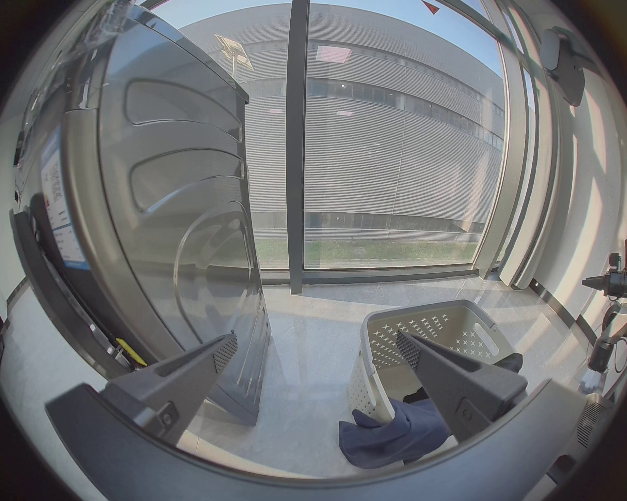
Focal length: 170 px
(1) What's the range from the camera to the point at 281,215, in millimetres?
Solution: The point at 281,215 sits about 851 millimetres away.
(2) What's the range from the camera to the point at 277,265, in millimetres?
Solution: The point at 277,265 sits about 1009 millimetres away.
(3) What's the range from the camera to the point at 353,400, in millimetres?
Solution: The point at 353,400 sits about 383 millimetres away.
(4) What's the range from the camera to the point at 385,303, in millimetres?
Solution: The point at 385,303 sits about 855 millimetres away.
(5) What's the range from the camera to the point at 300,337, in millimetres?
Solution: The point at 300,337 sits about 676 millimetres away.
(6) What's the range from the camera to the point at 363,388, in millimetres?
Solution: The point at 363,388 sits about 302 millimetres away.
